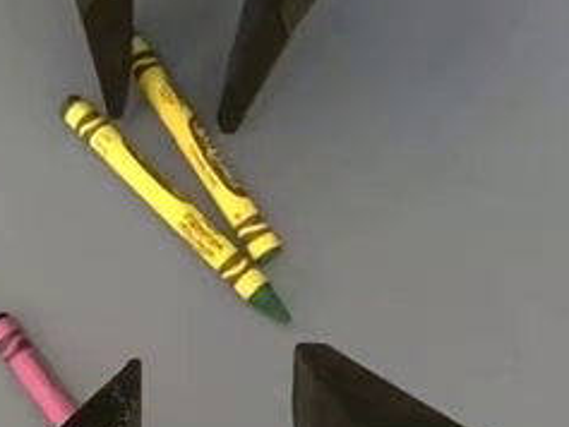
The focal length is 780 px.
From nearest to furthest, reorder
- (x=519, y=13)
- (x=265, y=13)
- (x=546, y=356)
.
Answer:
(x=265, y=13)
(x=546, y=356)
(x=519, y=13)

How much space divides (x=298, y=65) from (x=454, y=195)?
0.059 m

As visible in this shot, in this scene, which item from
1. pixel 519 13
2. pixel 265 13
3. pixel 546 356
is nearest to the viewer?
pixel 265 13

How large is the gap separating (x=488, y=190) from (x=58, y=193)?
12.3 centimetres

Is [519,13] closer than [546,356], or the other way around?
[546,356]

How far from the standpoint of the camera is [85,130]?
0.734 ft

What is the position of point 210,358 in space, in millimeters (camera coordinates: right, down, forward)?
(-21, 41, 216)

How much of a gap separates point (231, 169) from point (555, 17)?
0.105 metres

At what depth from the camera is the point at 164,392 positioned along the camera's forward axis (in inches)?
8.39

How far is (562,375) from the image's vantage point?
8.78 inches

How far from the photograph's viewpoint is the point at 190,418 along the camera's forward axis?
21.2 centimetres

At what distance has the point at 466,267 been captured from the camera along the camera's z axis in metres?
0.229

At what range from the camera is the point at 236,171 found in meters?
0.231

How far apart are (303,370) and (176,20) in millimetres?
166

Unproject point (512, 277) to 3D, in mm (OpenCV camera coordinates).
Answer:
(61, 18, 229)

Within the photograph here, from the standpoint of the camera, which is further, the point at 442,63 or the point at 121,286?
the point at 442,63

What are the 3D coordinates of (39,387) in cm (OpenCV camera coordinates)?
(-6.7, 4.8, 20.4)

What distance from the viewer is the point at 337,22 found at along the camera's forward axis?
24.5cm

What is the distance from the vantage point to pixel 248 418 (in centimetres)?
21.3

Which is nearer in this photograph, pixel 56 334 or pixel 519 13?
pixel 56 334

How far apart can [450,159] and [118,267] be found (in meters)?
0.100

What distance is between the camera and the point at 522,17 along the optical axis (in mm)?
249

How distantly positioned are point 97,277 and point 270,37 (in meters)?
0.082
